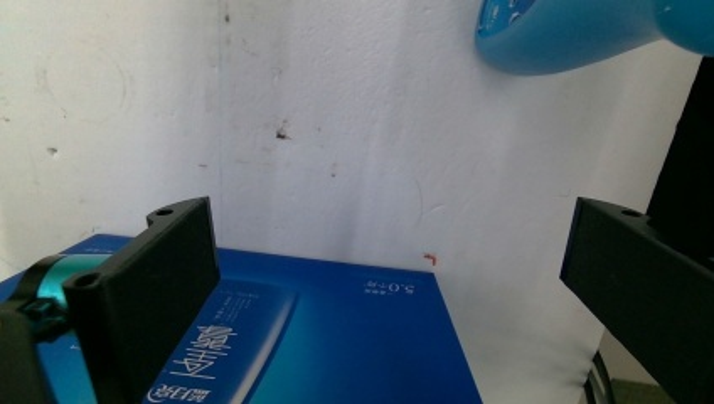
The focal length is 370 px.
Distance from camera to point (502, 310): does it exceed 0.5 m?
no

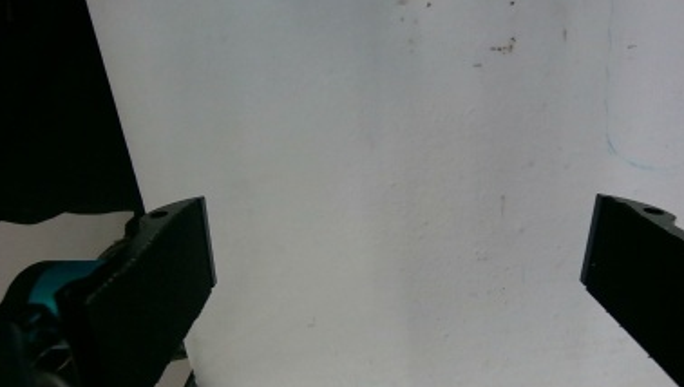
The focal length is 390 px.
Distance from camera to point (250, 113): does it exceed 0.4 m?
no

